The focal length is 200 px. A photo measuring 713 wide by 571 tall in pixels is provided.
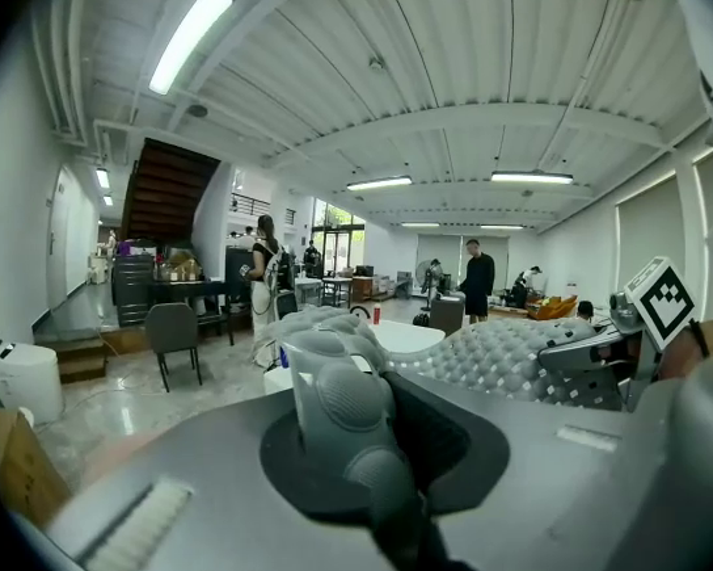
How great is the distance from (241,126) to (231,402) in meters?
3.047

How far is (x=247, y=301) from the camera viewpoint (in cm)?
325.0

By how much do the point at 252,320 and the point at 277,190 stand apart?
7.542ft

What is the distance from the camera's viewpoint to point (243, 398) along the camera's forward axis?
1489 mm

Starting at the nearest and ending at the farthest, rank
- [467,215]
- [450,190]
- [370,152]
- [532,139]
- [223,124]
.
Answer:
[532,139] < [223,124] < [370,152] < [450,190] < [467,215]

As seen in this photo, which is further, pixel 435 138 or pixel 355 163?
pixel 355 163

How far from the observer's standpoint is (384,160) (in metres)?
2.799

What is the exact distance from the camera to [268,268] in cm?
191.9

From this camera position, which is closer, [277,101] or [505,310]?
[277,101]

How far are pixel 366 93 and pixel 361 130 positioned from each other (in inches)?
20.38

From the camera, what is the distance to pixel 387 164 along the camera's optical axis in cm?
292.2

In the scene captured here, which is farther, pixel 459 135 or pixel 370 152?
pixel 370 152

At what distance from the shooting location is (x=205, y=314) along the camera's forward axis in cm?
253.9

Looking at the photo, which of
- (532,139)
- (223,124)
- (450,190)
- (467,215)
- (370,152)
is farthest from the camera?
(467,215)

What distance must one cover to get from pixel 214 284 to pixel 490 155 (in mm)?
4008

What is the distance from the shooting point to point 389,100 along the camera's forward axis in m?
1.501

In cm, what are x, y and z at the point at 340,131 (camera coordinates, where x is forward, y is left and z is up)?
(210.6, 25.2, 192.1)

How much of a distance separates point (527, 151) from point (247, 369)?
430.7cm

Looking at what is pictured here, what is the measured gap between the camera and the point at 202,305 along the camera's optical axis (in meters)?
2.611

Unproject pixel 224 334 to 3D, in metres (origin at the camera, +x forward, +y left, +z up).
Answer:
(2.757, 2.009, -0.746)

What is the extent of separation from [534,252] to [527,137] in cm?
419.9

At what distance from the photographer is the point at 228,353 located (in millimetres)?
2204

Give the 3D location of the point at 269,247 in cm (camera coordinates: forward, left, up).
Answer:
(194.3, 89.2, 37.8)
